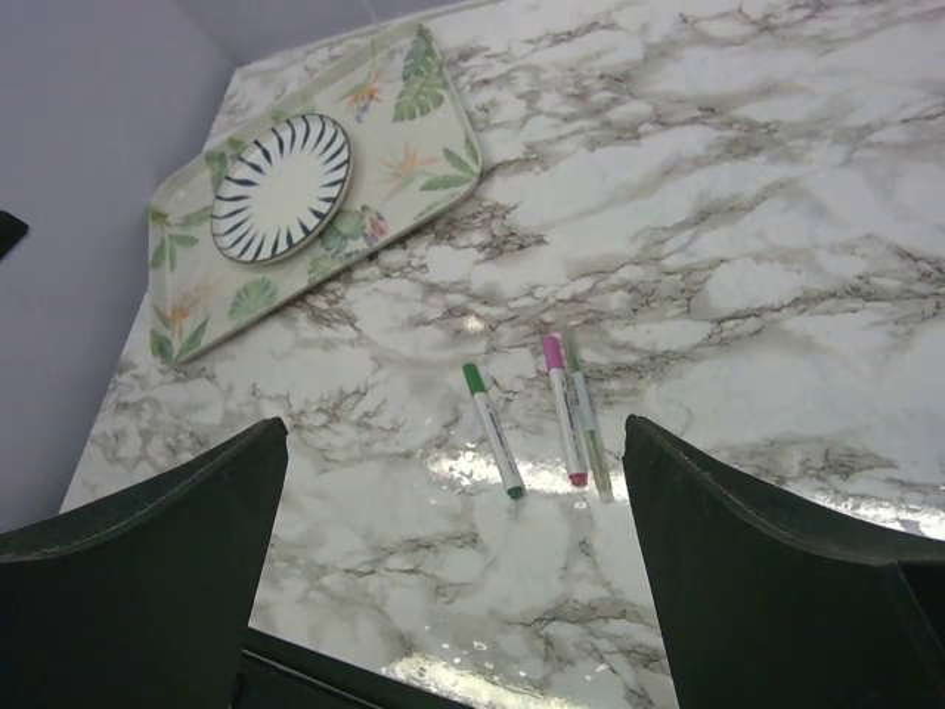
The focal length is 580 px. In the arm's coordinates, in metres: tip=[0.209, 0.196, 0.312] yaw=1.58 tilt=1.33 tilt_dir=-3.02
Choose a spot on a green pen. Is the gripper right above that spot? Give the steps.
Green pen: at (588, 421)
Where the gripper would land: (651, 552)
Error right in the picture ≈ -0.033 m
Error up in the picture ≈ 0.095 m
Picture right, in the arm's axes = (cos(yaw), sin(yaw)) = (cos(1.58), sin(1.58)) = (-0.009, 1.000)
Picture up, in the arm's axes = (-sin(yaw), cos(yaw)) = (-1.000, -0.009)
Move = error right · picture right + error up · picture up = -0.033 · (-0.009, 1.000) + 0.095 · (-1.000, -0.009) = (-0.095, -0.034) m
Goal = tip + move = (0.209, 0.196) + (-0.095, -0.034) = (0.114, 0.162) m
Length of the move = √((-0.095)² + (-0.034)²) = 0.101 m
Lined up (within 0.02 m)? 0.101 ≥ 0.02, so no
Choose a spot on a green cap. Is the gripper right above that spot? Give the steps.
Green cap: at (470, 370)
Where the gripper would land: (651, 552)
Error right in the picture ≈ -0.132 m
Error up in the picture ≈ 0.158 m
Picture right, in the arm's axes = (cos(yaw), sin(yaw)) = (cos(1.58), sin(1.58)) = (-0.009, 1.000)
Picture up, in the arm's axes = (-sin(yaw), cos(yaw)) = (-1.000, -0.009)
Move = error right · picture right + error up · picture up = -0.132 · (-0.009, 1.000) + 0.158 · (-1.000, -0.009) = (-0.157, -0.133) m
Goal = tip + move = (0.209, 0.196) + (-0.157, -0.133) = (0.052, 0.063) m
Length of the move = √((-0.157)² + (-0.133)²) = 0.206 m
Lined up (within 0.02 m)? 0.206 ≥ 0.02, so no
